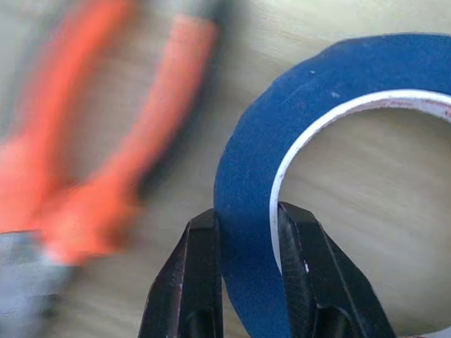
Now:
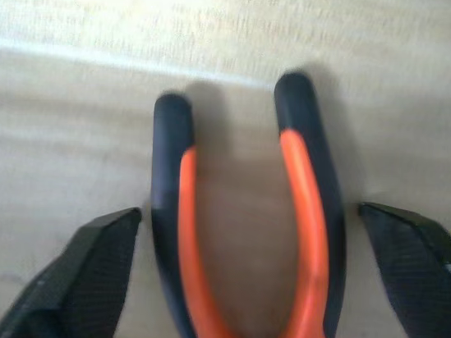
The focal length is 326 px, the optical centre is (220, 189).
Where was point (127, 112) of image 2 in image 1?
out of view
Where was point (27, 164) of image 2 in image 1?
out of view
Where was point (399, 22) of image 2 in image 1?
out of view
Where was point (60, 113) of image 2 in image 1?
out of view
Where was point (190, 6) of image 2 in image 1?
out of view
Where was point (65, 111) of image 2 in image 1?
out of view
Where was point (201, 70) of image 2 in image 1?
out of view
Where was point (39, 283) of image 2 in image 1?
on the gripper
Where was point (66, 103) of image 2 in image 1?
out of view
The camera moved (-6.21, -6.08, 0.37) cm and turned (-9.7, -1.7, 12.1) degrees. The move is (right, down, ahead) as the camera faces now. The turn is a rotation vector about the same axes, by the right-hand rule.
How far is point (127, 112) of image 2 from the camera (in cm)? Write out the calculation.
Match in image 1: out of view, so can't triangulate
Estimated depth ≈ 11.2 cm
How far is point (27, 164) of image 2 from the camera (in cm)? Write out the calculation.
Match in image 1: out of view, so can't triangulate
Estimated depth ≈ 11.1 cm
